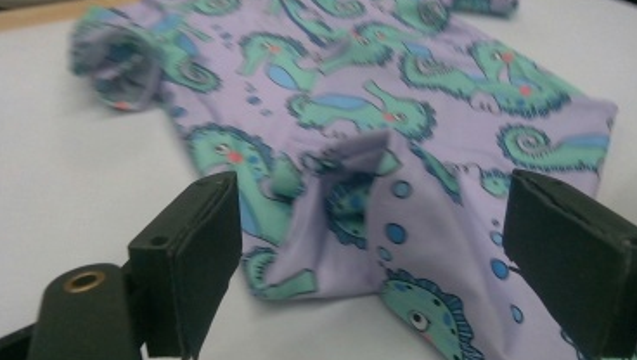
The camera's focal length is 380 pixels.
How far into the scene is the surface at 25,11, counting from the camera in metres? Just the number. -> 0.372
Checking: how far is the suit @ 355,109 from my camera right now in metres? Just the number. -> 0.250
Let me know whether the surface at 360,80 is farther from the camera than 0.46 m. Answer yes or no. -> no
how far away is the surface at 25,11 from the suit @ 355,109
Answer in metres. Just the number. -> 0.358
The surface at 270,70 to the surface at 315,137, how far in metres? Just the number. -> 0.084
